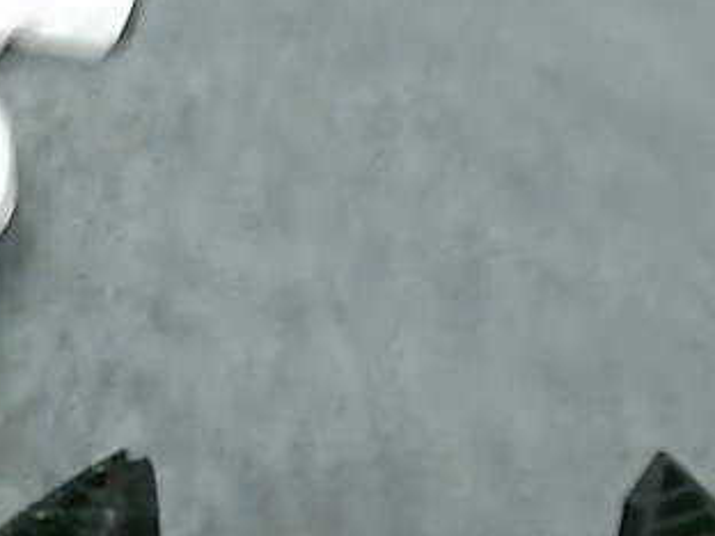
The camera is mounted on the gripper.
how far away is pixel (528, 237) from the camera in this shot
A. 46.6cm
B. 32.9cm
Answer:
B.
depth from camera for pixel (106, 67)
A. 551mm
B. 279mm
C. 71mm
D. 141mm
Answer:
B.
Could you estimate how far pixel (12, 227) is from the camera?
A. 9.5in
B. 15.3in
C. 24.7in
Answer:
A.
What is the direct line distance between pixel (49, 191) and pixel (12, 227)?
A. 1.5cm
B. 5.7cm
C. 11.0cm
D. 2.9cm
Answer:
A.
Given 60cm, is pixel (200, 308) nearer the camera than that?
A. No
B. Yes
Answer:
B.
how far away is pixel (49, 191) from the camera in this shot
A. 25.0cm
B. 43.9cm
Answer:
A.
